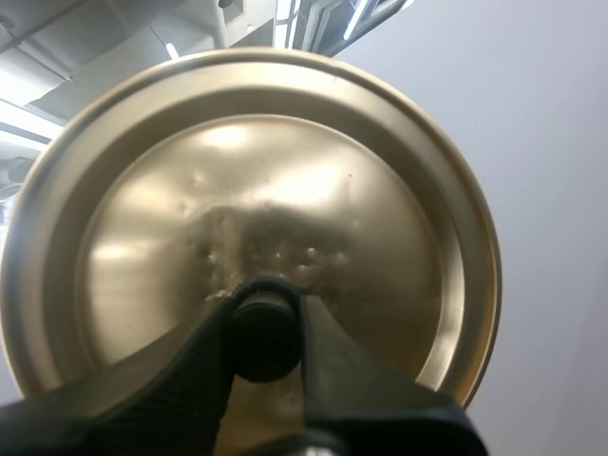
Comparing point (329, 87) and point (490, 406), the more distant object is point (490, 406).
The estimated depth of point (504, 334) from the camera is 461 millimetres.
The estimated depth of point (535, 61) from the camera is 438 millimetres.
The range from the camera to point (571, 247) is 468 millimetres.
